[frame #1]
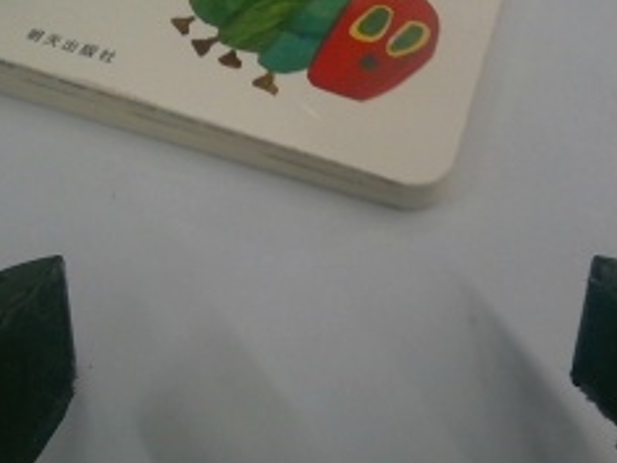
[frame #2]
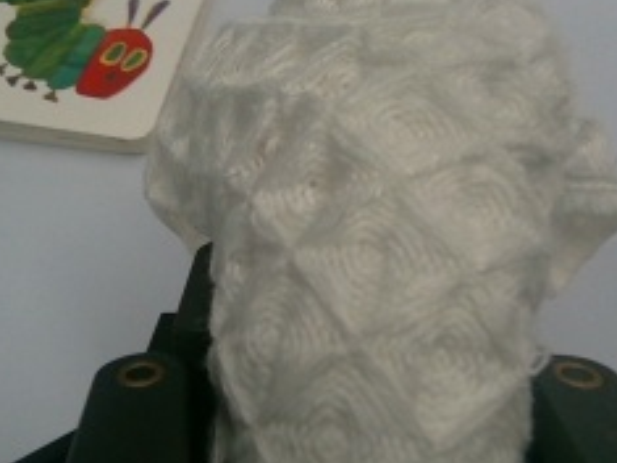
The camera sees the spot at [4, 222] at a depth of 21.2cm.
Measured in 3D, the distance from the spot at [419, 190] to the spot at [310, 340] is 2.0cm.
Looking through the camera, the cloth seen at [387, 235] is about 6.2cm away.
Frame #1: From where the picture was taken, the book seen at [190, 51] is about 14.5cm away.
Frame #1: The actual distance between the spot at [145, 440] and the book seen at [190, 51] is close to 9.4cm.
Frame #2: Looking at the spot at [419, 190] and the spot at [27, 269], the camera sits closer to the spot at [419, 190].
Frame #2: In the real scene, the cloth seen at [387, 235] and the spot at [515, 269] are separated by 1.5cm, point to point.
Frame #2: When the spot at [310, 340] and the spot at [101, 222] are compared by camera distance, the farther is the spot at [101, 222].
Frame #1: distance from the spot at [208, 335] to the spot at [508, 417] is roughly 6.0cm
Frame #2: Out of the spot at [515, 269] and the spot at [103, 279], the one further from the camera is the spot at [103, 279].
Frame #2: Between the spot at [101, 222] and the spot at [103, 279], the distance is 2.5cm.
